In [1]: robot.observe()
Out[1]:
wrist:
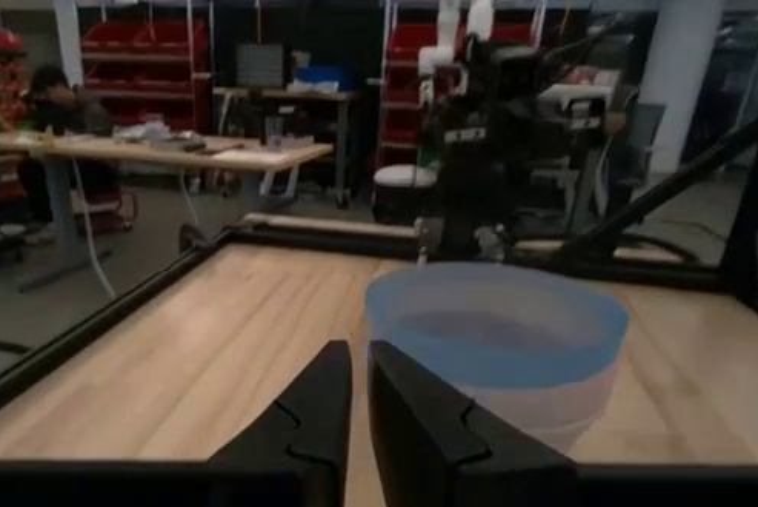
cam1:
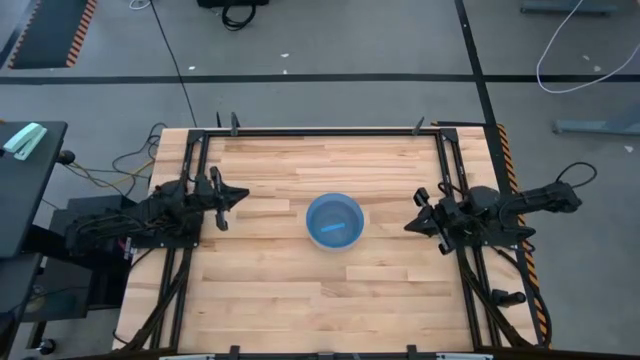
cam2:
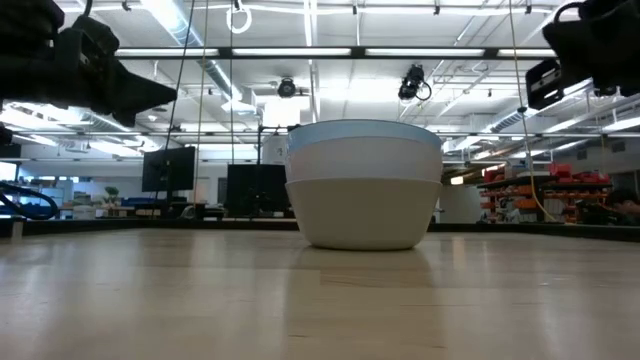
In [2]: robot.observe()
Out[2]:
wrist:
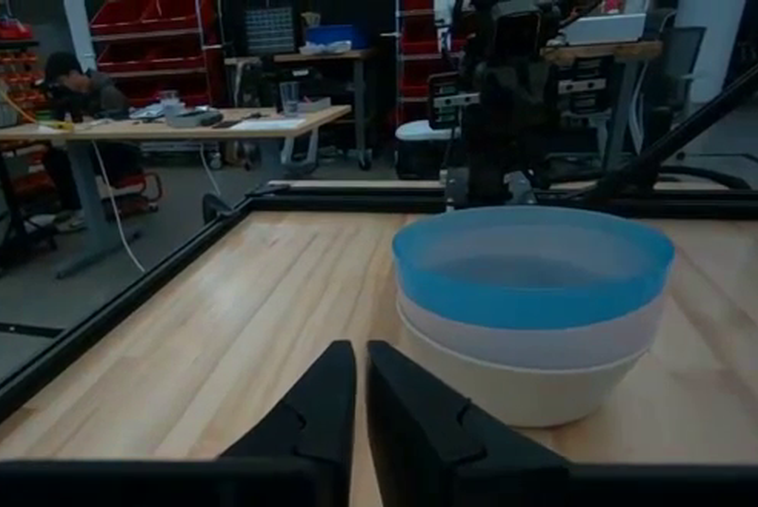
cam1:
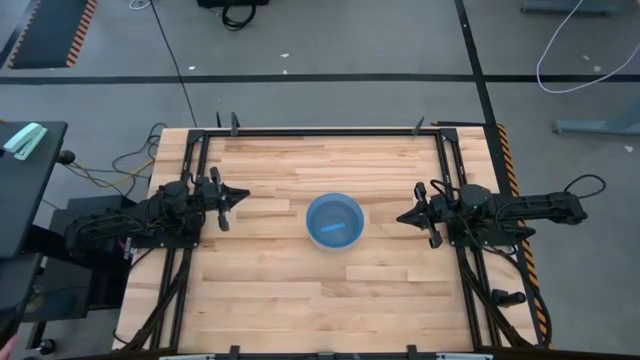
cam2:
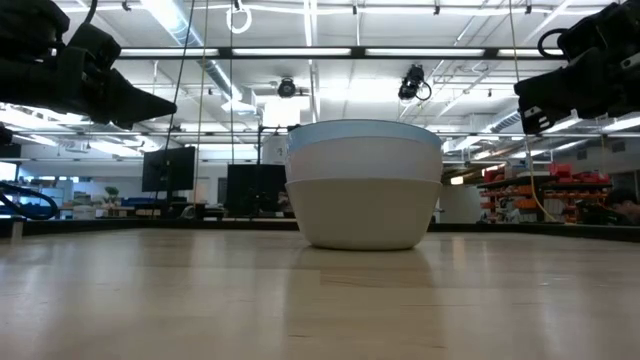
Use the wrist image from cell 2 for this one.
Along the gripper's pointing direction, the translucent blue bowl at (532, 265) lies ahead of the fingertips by 28.0 centimeters.
